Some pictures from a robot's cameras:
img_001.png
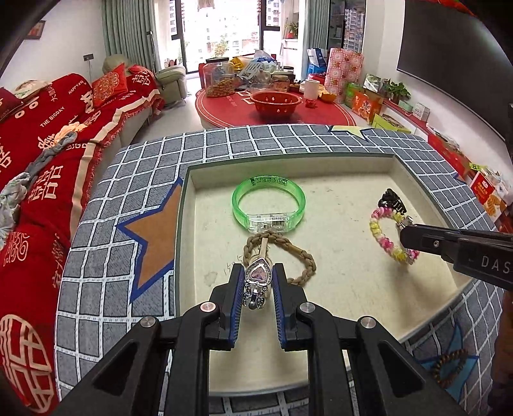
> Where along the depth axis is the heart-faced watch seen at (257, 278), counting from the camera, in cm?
12.6 cm or so.
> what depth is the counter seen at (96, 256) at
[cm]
I'd say 16.7 cm.
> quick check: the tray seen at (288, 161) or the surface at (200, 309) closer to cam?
The closer one is the surface at (200, 309).
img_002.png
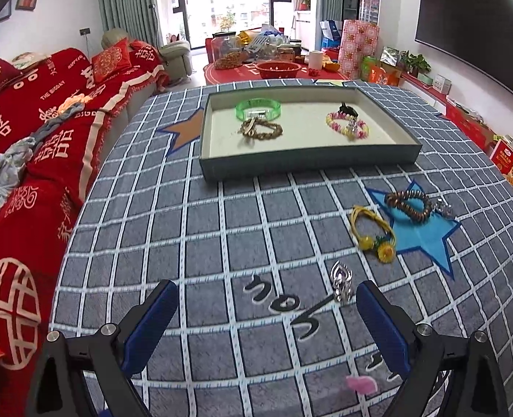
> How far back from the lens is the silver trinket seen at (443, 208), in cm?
Maybe 20.4 cm.
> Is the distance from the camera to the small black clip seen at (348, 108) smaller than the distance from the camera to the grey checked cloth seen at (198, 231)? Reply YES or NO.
NO.
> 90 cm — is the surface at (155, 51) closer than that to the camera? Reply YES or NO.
NO.
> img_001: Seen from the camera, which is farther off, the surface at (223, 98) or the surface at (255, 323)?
My answer is the surface at (223, 98).
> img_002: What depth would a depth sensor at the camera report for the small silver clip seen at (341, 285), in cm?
The depth is 16.4 cm.
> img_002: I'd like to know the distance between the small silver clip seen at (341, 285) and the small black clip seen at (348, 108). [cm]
About 30.2 cm, straight-line.
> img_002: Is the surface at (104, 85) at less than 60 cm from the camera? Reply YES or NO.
NO.
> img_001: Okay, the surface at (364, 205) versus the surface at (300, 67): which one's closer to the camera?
The surface at (364, 205) is nearer the lens.
